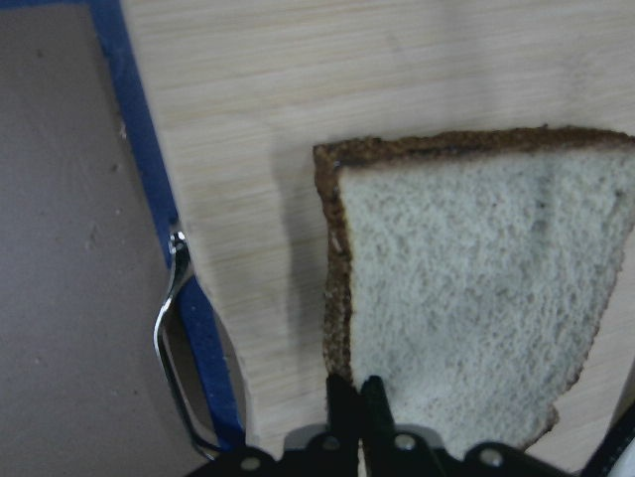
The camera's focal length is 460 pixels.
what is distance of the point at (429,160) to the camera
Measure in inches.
4.8 inches
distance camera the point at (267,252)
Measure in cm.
13.2 centimeters
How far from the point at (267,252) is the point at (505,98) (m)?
0.082 meters
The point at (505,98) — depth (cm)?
13.4 centimeters
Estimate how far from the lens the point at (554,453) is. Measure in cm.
22.7 centimeters
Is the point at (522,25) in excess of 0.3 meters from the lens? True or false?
False
